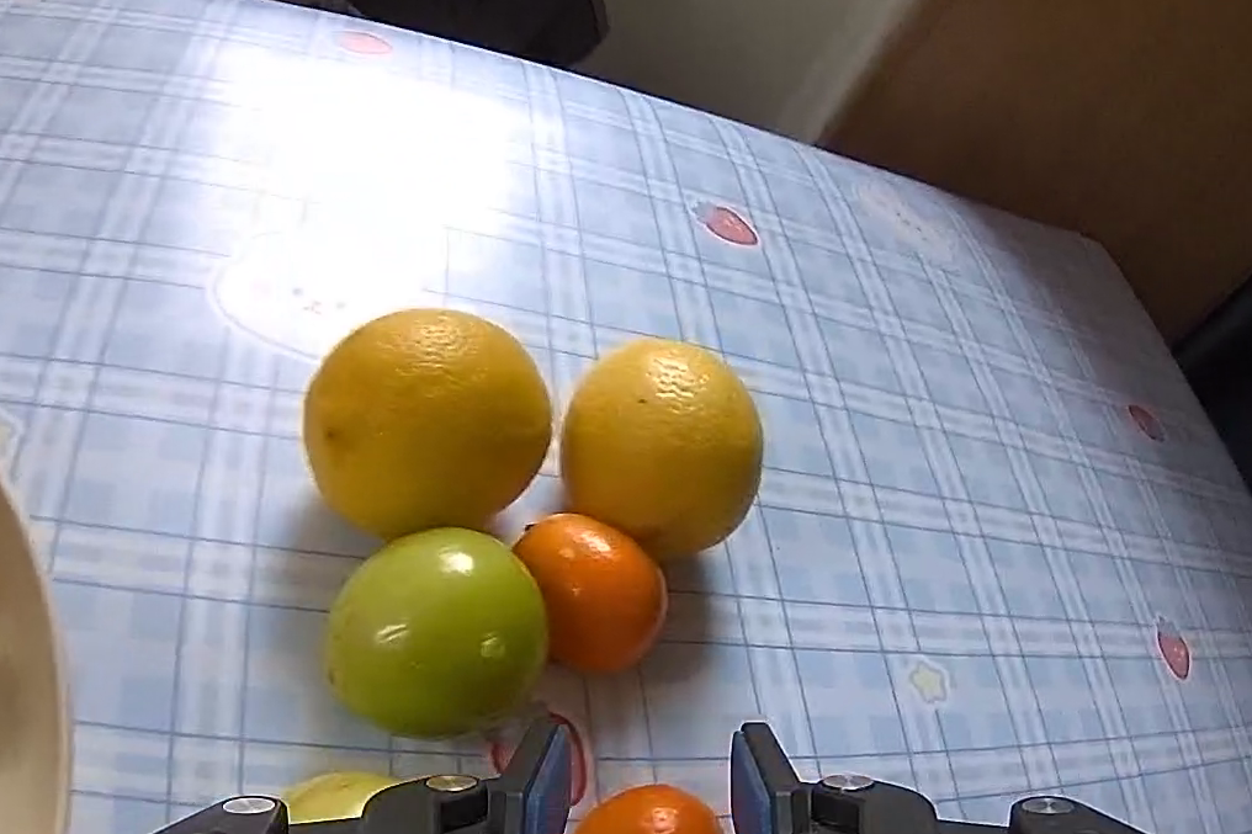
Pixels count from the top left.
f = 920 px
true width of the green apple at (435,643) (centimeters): 5
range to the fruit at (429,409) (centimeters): 19
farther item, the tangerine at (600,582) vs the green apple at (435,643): tangerine
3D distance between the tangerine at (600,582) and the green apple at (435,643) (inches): 2
